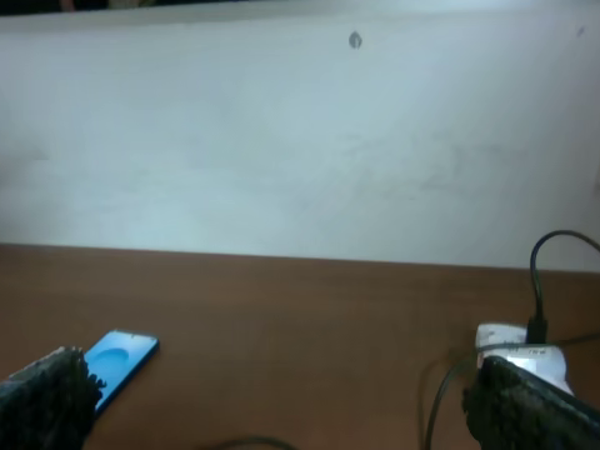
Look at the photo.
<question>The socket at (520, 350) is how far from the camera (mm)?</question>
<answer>378 millimetres</answer>
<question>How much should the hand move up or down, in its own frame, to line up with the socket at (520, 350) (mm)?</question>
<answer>down by 194 millimetres</answer>
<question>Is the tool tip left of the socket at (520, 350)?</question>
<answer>yes</answer>
